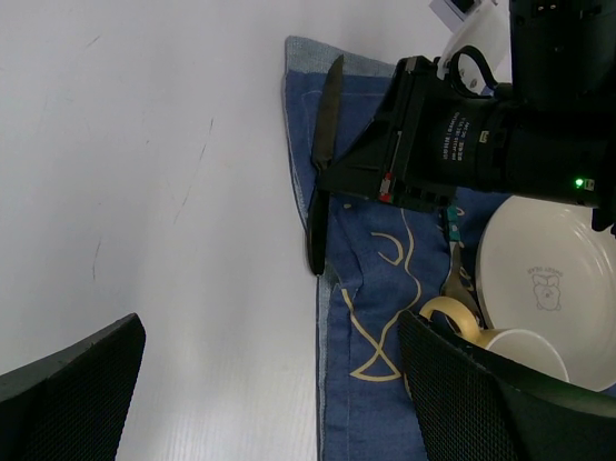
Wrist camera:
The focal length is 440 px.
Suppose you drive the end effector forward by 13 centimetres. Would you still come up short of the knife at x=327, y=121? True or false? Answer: true
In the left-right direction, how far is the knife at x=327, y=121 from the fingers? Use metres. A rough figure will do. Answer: right: 0.05
